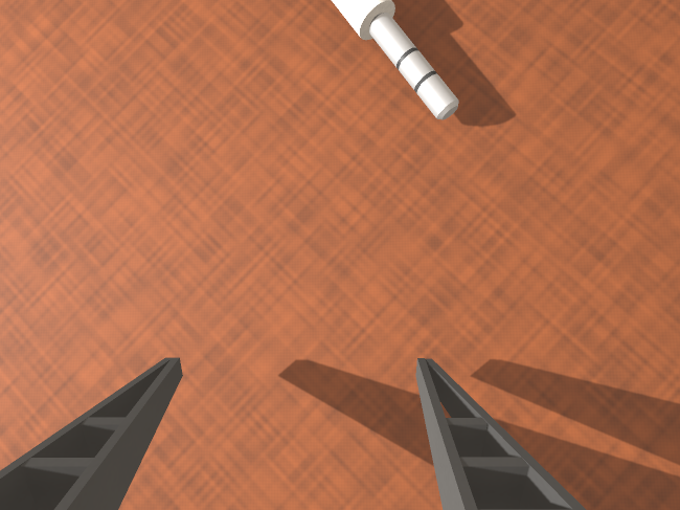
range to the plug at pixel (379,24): 10.1 centimetres
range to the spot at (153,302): 10.7 centimetres
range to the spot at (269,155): 10.9 centimetres
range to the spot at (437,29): 10.8 centimetres
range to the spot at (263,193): 10.8 centimetres
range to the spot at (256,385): 10.1 centimetres
